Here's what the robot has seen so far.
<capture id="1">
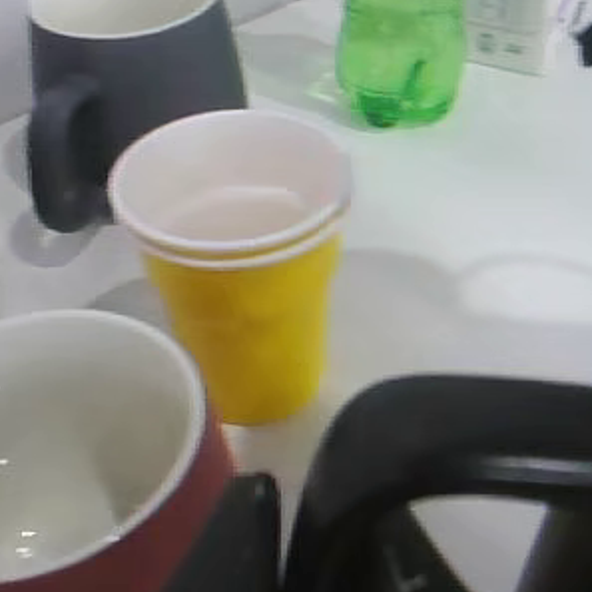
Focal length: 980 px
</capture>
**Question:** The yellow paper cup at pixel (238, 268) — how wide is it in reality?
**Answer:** approx. 6.0 cm

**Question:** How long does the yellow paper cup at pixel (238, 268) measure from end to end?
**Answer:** approx. 9.2 cm

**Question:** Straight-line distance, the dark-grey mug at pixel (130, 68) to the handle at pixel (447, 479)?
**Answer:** approx. 30.2 cm

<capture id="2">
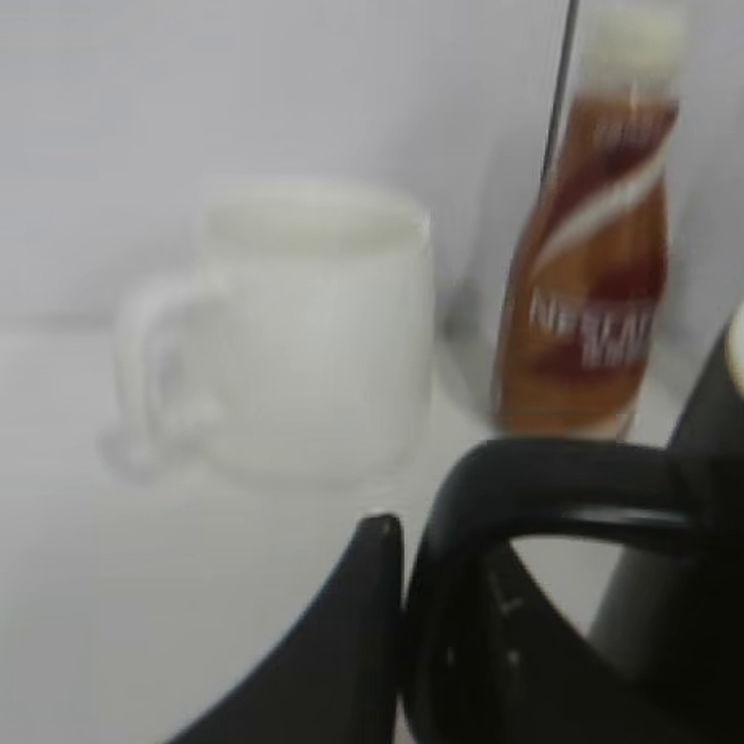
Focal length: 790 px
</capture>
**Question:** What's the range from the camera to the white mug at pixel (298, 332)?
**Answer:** approx. 24.1 cm

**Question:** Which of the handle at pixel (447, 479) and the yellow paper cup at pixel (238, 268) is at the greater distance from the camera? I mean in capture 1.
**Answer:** the yellow paper cup

